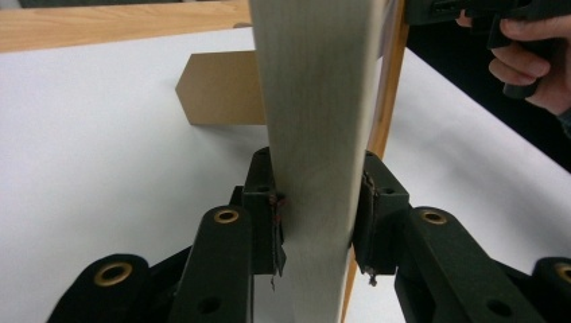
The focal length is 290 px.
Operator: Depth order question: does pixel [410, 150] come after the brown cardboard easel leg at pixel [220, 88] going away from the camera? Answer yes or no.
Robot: yes
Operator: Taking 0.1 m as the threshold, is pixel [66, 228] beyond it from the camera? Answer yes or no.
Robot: yes
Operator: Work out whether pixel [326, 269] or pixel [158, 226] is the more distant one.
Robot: pixel [158, 226]
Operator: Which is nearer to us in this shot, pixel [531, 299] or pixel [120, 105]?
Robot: pixel [531, 299]
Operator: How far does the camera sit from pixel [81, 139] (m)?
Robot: 0.215 m
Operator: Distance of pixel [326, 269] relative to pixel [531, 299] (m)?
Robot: 0.050 m
